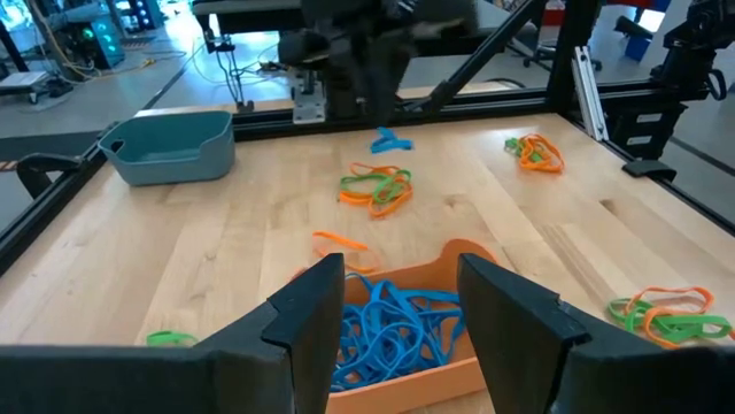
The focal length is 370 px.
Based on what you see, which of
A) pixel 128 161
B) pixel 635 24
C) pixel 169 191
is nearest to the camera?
pixel 169 191

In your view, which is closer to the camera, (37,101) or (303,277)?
(303,277)

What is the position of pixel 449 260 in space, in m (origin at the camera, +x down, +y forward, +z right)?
(0.040, 0.297, 0.063)

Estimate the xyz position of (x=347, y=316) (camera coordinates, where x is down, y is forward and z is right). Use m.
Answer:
(0.080, 0.281, -0.018)

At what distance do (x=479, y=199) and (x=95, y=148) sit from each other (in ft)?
1.766

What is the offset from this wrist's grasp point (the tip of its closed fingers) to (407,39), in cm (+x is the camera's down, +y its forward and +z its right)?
(-16.5, 20.7, 2.1)

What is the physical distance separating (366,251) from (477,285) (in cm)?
27.8

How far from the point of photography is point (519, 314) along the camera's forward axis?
0.073 metres

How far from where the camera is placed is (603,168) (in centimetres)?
47.9

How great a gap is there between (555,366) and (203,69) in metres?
4.409

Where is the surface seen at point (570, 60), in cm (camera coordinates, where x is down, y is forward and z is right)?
(-23.4, 57.6, 31.2)

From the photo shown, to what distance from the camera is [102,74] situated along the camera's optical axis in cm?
371.6

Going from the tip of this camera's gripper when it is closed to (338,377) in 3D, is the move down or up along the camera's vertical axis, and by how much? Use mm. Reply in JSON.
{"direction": "down", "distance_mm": 85}

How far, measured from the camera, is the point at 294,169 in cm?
50.5

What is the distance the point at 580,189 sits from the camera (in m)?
0.445

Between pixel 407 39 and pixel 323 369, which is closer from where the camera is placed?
pixel 323 369

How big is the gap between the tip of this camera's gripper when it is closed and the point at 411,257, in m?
0.255

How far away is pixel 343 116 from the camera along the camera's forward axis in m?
0.590

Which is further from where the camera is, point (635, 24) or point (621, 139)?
point (635, 24)

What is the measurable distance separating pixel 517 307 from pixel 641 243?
0.376m

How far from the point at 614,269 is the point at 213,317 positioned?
0.358 meters

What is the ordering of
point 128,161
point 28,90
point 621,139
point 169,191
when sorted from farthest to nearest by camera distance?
point 28,90 → point 621,139 → point 128,161 → point 169,191

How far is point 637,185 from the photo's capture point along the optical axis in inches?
17.50

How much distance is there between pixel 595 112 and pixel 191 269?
0.584 m

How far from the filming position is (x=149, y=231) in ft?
1.330

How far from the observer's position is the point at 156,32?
480.0cm

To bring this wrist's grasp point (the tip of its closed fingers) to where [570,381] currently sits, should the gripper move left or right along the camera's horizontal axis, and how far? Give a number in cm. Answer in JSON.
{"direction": "right", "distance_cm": 2.2}
